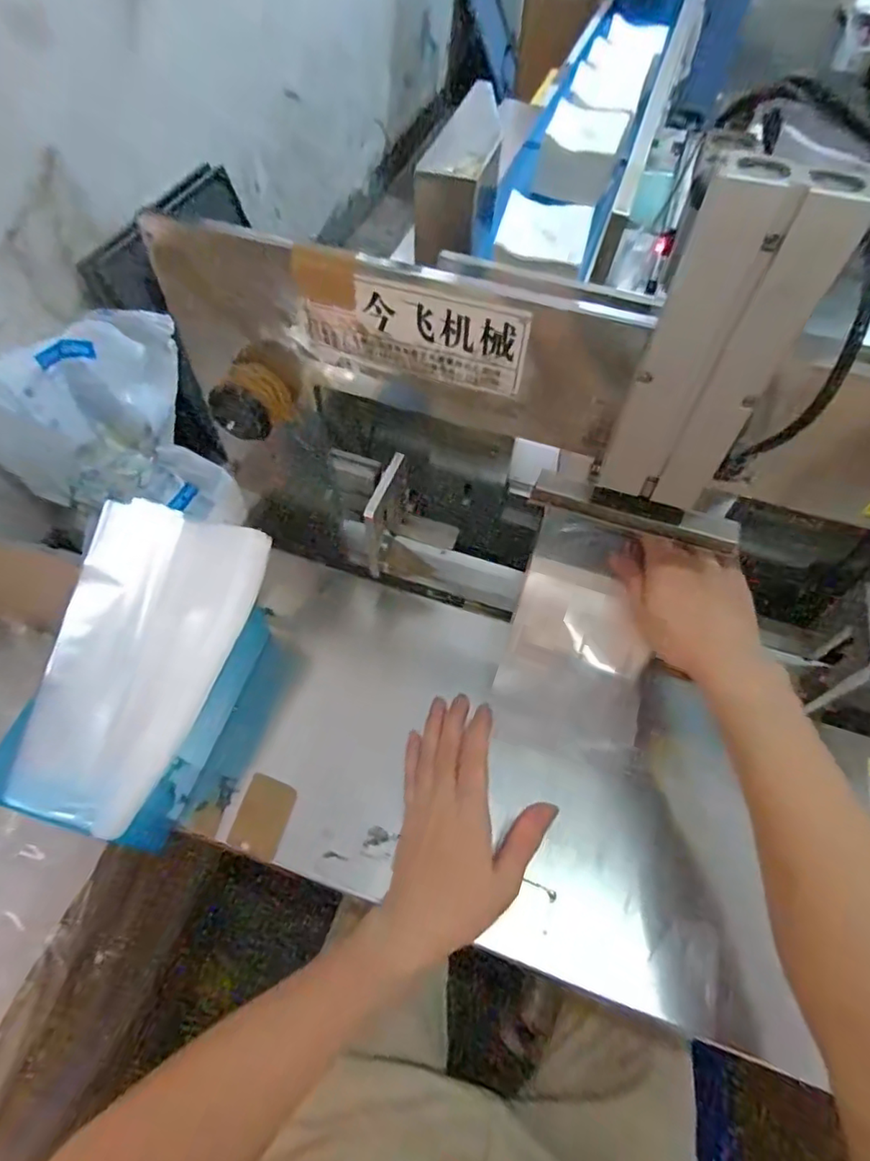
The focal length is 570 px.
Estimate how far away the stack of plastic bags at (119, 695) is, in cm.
42.6
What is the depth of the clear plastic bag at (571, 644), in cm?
49.4
